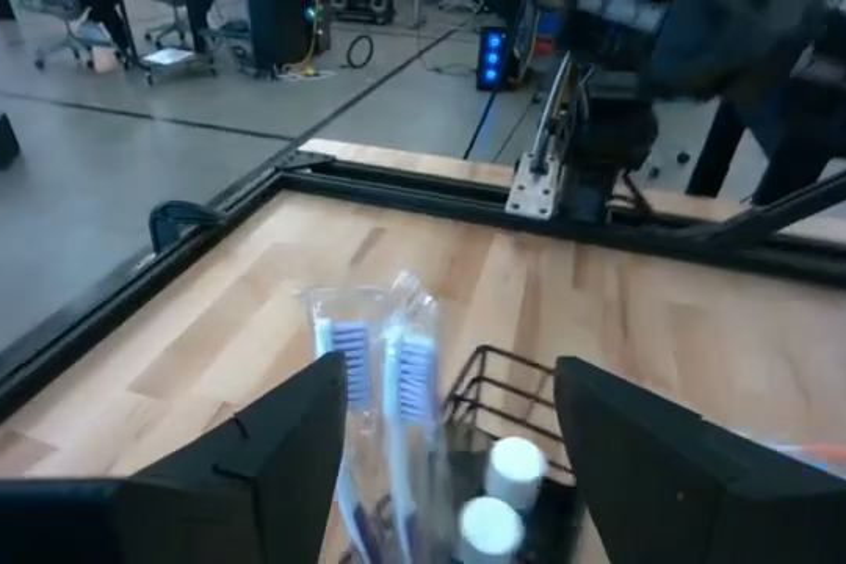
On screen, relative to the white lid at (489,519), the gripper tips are higher.
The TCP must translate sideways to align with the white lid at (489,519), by 3 centimetres right.
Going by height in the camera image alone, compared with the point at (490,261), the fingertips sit lower.
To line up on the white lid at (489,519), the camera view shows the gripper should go down.
